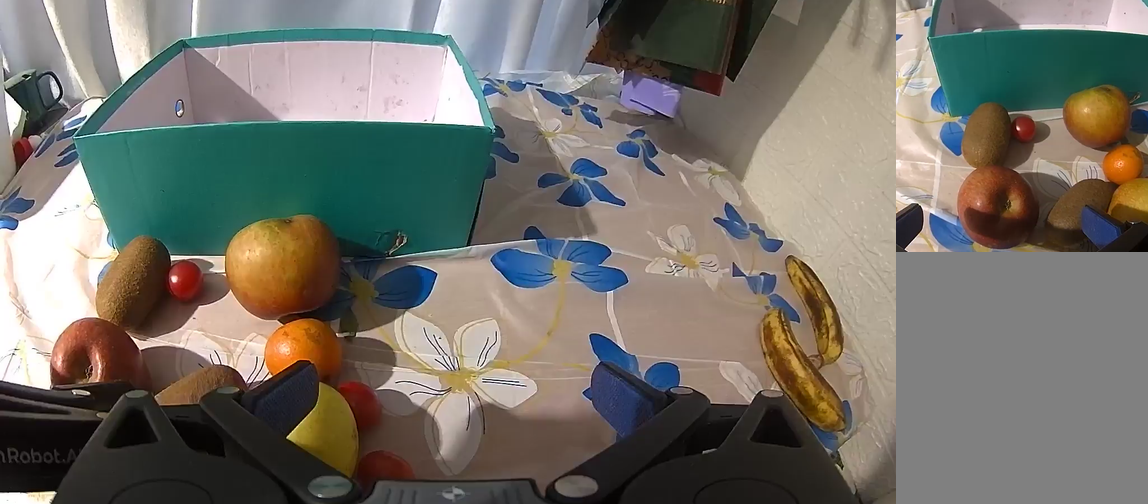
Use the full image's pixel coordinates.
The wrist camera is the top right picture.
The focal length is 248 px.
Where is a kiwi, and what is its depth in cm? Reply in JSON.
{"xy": [986, 134], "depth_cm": 22.6}
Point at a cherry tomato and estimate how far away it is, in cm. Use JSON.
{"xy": [1023, 128], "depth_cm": 24.9}
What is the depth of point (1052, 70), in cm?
23.2
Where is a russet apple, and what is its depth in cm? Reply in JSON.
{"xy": [1096, 115], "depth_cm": 20.9}
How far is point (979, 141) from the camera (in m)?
0.224
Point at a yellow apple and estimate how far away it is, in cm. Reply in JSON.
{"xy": [1142, 202], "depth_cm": 17.0}
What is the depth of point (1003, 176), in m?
0.182
